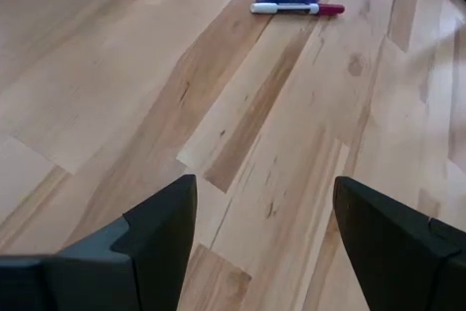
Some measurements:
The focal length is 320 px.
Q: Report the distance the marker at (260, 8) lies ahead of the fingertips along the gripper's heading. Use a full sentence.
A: To be level with the marker at (260, 8), the gripper must still advance 25.5 centimetres.
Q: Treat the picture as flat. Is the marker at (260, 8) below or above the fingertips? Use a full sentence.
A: The marker at (260, 8) appears above the fingertips in the picture.
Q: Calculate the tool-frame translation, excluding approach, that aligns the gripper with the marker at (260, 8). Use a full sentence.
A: To center the marker at (260, 8) on the tool axis, the gripper moves 0.9 centimetres to the right and 6.7 centimetres up.
